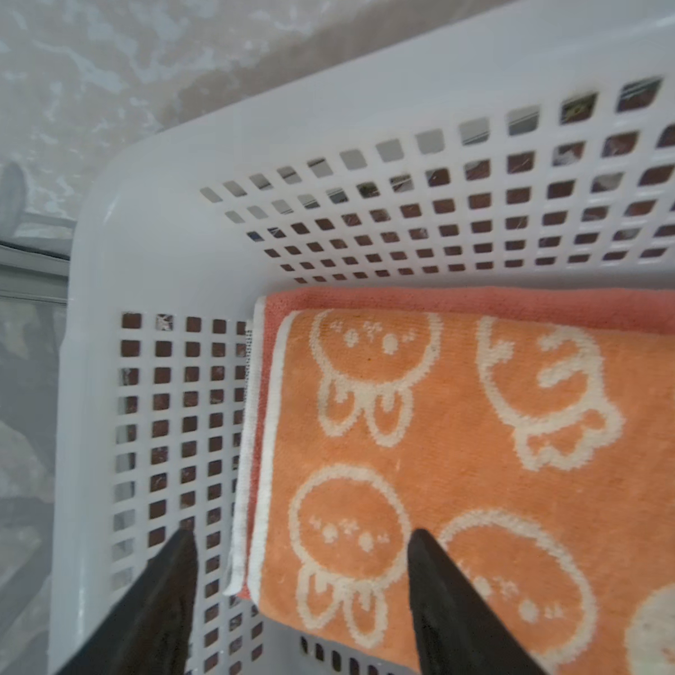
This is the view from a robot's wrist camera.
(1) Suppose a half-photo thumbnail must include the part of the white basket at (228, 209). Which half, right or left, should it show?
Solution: Left
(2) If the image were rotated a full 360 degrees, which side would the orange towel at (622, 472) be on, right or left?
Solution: Right
